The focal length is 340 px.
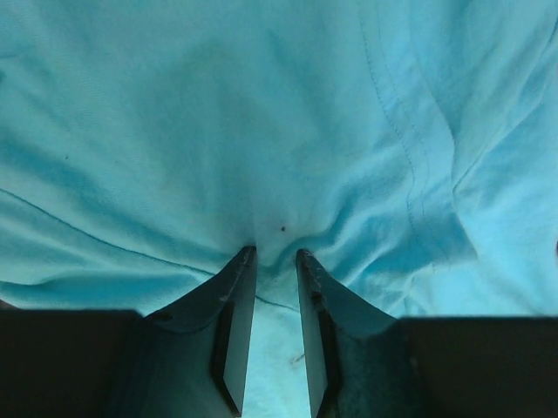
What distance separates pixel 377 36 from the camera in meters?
0.116

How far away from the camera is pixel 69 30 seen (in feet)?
0.320

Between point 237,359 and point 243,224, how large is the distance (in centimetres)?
5.8

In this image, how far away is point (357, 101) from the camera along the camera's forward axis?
124 millimetres

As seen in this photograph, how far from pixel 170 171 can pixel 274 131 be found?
0.040 metres

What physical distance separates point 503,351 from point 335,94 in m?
0.106

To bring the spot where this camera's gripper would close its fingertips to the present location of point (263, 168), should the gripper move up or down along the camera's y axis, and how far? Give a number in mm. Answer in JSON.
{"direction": "up", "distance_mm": 36}

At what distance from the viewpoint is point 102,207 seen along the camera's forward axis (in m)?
0.123

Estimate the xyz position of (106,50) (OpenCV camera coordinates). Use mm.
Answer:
(-52, -48, 101)

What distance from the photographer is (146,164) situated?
118 millimetres

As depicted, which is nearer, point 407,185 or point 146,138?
point 146,138

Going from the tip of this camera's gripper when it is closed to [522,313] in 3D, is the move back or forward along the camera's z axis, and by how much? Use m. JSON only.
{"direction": "forward", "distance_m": 0.049}

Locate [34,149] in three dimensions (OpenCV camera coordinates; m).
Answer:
(-0.080, -0.021, 0.110)

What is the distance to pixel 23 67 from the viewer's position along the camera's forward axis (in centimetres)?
10.1

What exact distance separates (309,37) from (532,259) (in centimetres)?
16.3

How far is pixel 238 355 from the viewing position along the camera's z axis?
3.73 inches

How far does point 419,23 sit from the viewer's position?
0.118 metres

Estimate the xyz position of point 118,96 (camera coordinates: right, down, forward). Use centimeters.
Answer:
(-5.2, -3.7, 10.7)

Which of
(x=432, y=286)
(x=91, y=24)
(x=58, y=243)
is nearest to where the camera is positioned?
(x=91, y=24)

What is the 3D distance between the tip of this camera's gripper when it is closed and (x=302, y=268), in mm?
26

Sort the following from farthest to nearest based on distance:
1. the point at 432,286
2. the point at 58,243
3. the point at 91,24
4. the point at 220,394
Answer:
the point at 432,286
the point at 58,243
the point at 91,24
the point at 220,394

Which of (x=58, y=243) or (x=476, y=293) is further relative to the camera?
(x=476, y=293)

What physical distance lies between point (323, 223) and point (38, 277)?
0.115m

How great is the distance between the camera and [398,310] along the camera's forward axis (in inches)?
6.88

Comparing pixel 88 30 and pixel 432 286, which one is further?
pixel 432 286

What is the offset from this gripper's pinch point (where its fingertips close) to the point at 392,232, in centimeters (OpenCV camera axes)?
(5.2, -1.0, 0.2)

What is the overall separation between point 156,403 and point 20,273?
11.8 centimetres
